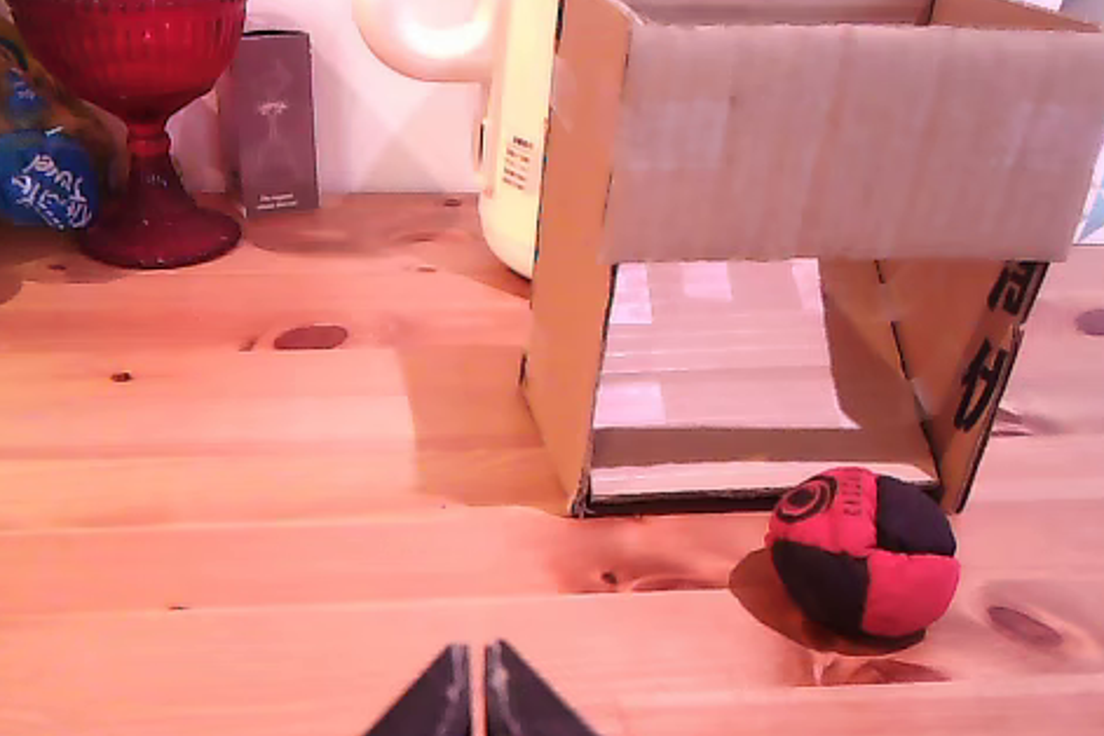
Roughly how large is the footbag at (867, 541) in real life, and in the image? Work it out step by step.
Real size ≈ 5.3 cm
Edge pixels: (836, 634), (889, 476)
Size in the image = √((889 - 836)² + (634 - 476)²) = 167 px
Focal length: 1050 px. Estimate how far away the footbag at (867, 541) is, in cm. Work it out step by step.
Distance = focal length · real size / size in the image = 1050 · 5.3 / 167 = 33.3 cm
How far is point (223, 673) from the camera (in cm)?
31.9
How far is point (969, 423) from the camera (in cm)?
37.8
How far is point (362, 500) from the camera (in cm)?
39.3
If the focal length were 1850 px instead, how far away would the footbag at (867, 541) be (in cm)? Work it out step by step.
Distance = focal length · real size / size in the image = 1850 · 5.3 / 167 = 58.7 cm
